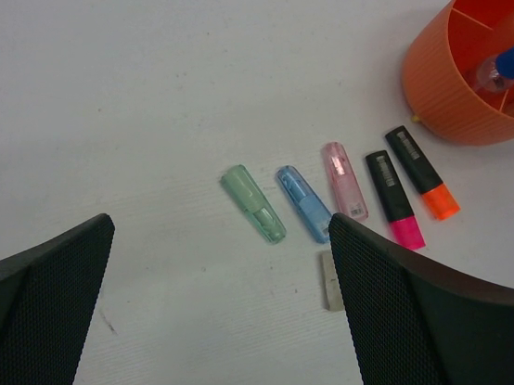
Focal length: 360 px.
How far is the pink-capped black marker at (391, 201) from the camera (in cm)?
36.0
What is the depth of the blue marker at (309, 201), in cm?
34.6
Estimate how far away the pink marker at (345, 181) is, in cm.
34.7
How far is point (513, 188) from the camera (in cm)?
39.6
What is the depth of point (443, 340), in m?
0.070
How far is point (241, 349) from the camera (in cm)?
33.2
